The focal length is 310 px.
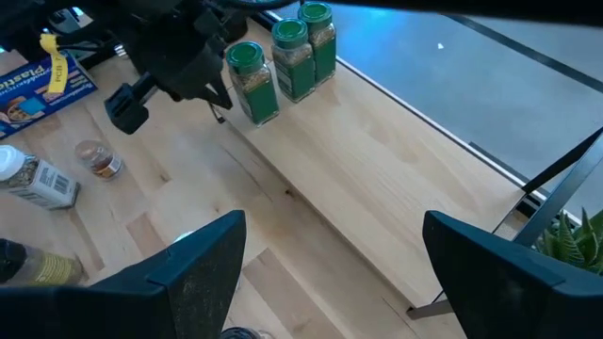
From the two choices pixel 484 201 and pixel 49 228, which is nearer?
pixel 484 201

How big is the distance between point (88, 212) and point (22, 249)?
118 mm

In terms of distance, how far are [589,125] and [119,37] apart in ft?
5.866

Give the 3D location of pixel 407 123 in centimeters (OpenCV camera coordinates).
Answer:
(13.8, -6.7, 42.4)

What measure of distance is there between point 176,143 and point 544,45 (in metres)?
1.952

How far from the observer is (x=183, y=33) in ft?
0.828

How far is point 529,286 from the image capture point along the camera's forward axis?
0.062m

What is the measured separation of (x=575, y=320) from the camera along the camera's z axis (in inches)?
2.09

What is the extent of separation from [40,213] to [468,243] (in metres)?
0.569

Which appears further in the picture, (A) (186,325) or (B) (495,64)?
(B) (495,64)

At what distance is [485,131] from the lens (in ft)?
4.508

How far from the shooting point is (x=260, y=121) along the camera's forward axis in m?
0.433

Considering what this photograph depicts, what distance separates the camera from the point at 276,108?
0.432 meters

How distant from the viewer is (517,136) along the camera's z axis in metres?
1.350

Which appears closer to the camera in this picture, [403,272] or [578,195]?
[403,272]

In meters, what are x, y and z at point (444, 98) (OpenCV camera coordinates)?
(0.664, -0.359, 1.485)

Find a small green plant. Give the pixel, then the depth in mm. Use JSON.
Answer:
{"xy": [575, 247], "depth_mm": 298}

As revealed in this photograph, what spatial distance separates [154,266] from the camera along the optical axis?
0.066m
